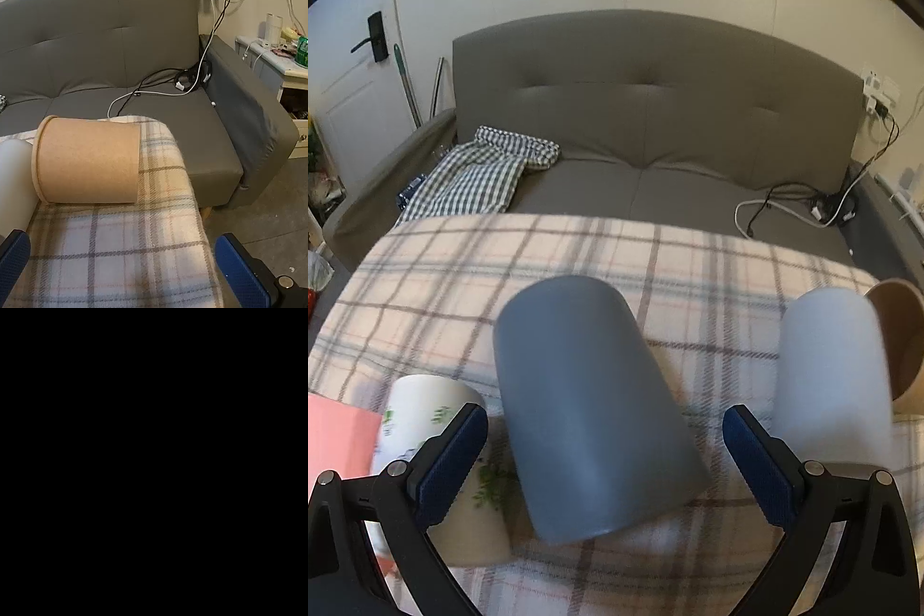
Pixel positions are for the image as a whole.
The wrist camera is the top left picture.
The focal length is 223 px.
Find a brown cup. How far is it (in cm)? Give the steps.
Position in the image: (88, 164)
Endpoints: (31, 159), (139, 162)
Apparent span = √((139 - 31)² + (162 - 159)²) = 108 px
True span ≈ 8.8 cm
Depth = focal length × true span / apparent span = 223 × 8.8 / 108 = 18.2 cm
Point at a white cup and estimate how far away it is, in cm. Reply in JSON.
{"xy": [4, 186], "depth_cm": 17.3}
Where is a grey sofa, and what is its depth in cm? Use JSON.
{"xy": [88, 63], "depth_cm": 76.0}
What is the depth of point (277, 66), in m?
0.564
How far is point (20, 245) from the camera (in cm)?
9.5
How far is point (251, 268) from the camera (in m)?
0.072
